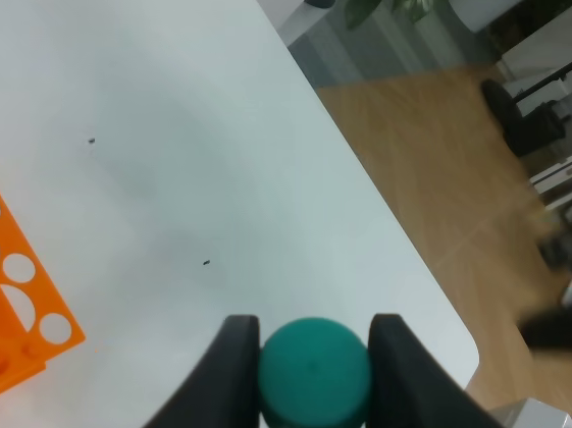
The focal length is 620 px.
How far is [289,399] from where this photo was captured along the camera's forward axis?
105mm

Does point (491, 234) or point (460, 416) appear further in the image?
point (491, 234)

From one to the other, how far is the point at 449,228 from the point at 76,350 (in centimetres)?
230.2

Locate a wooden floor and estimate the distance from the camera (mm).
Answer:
[444,156], 2775 mm

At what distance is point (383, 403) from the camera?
104mm

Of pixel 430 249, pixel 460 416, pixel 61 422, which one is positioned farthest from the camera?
pixel 430 249

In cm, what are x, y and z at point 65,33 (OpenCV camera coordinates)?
(-16.0, -13.2, 45.6)

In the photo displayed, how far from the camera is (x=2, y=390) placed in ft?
1.017

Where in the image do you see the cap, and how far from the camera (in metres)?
(313, 374), 0.107 metres

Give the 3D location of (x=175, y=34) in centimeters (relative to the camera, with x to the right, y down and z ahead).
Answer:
(-9.5, -15.5, 53.5)

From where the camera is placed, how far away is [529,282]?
2.803m

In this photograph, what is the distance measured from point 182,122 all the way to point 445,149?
2.462 metres

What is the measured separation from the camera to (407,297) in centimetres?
57.4

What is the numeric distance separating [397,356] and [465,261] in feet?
8.212

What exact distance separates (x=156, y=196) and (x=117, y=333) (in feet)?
0.352

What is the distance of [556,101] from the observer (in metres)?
3.724

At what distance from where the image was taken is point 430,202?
2511 mm

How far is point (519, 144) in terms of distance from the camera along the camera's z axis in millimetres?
3721

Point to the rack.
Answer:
[0, 303]

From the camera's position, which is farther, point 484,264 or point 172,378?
point 484,264
